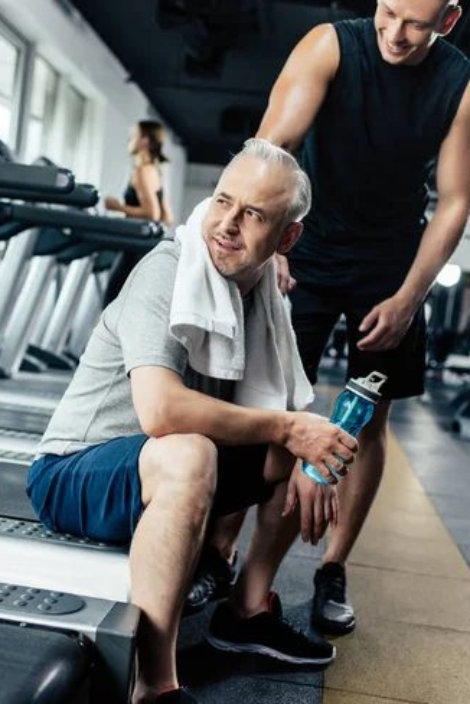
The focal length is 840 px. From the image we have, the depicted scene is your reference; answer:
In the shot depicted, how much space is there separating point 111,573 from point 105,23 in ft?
25.3

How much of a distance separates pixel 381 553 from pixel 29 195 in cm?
155

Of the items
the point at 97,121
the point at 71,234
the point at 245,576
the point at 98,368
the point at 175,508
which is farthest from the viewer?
the point at 97,121

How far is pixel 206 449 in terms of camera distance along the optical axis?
4.24 ft

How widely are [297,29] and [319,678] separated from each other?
7.23m

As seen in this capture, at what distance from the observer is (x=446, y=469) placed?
463 centimetres

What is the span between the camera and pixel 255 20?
7488 mm

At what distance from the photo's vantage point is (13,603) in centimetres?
112

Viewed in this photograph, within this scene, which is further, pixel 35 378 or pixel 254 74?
pixel 254 74

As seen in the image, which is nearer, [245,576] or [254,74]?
[245,576]

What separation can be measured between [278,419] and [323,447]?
9 cm

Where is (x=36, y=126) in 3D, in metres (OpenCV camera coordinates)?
(-1.82, -2.07, 7.78)

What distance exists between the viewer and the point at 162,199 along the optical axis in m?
4.85

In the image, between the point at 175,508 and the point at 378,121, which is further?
the point at 378,121

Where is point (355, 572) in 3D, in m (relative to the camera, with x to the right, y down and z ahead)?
(0.35, 0.65, 2.46)

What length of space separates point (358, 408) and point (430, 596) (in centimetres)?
109

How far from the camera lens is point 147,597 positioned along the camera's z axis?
1208 millimetres

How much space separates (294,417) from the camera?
1399 millimetres

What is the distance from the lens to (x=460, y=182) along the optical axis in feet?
6.28

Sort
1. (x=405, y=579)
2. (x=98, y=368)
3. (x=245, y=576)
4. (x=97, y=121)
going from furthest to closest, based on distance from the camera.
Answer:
1. (x=97, y=121)
2. (x=405, y=579)
3. (x=245, y=576)
4. (x=98, y=368)

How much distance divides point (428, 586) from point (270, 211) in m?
1.40

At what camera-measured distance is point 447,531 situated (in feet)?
10.2

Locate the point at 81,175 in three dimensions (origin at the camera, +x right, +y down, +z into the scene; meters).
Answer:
(-1.58, -1.82, 8.73)
